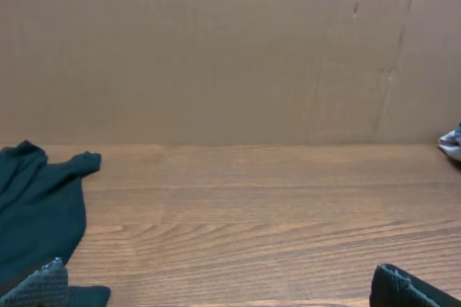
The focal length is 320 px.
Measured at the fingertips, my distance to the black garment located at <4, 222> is 15 inches.
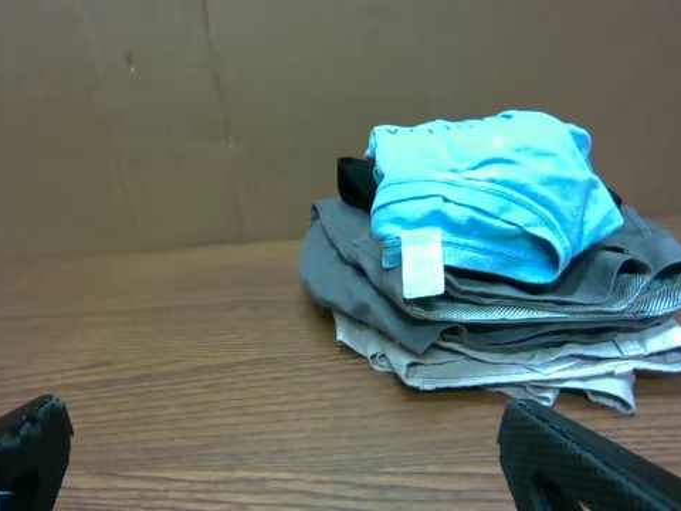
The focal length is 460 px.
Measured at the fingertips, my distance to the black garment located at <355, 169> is 15 inches.
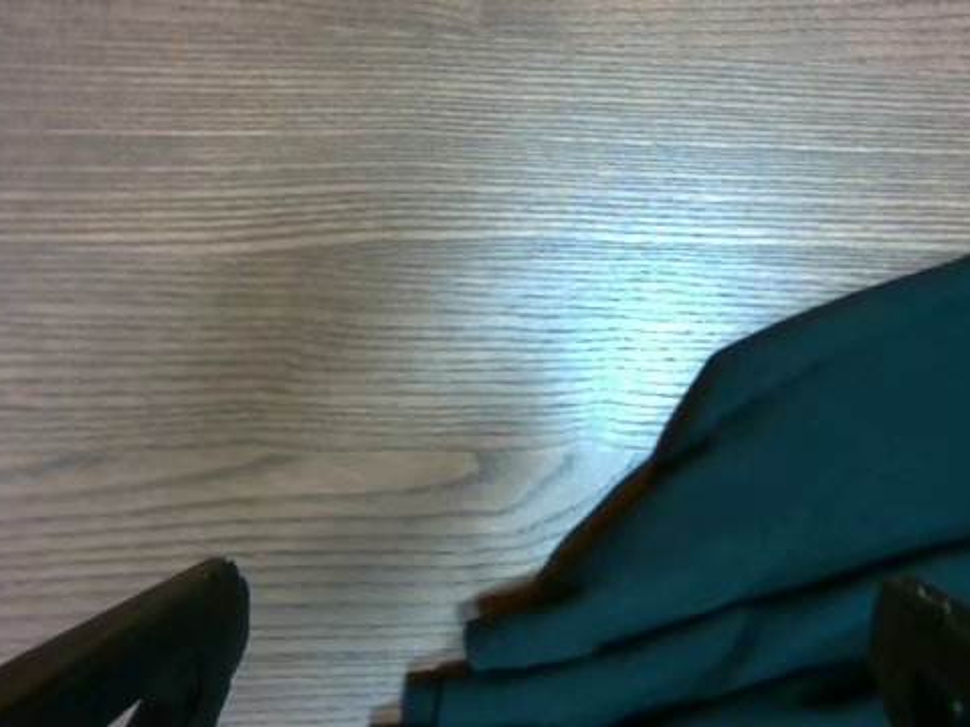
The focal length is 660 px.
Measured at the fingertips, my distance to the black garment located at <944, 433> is 11 inches.
